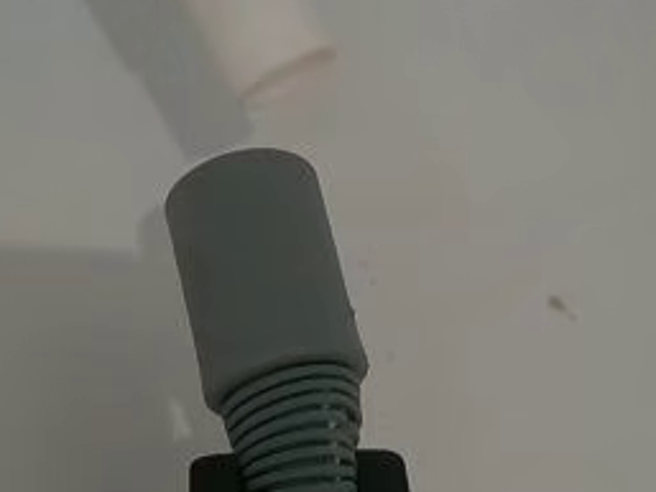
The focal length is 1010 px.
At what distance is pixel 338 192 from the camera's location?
0.281m

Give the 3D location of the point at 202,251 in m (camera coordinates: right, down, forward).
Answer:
(-0.021, 0.001, 0.171)

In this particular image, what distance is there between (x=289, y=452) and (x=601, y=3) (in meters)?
0.321

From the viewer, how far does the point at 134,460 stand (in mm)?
191

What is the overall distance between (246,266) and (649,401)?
0.174 m

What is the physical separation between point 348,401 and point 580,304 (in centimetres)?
16.4

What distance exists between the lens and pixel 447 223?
301mm

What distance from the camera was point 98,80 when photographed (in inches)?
9.69

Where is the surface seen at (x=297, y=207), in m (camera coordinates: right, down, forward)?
(-0.005, -0.006, 0.174)

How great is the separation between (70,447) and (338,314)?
0.194 ft

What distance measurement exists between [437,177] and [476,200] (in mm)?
14

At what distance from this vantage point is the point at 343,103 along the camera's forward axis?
31.0 cm

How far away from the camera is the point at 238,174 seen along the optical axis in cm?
17.4

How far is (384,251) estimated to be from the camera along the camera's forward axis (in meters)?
0.276

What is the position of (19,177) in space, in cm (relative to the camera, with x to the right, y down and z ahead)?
(-6.8, -1.5, 21.9)

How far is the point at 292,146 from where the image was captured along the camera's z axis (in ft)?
0.925

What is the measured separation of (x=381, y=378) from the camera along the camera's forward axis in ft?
0.801
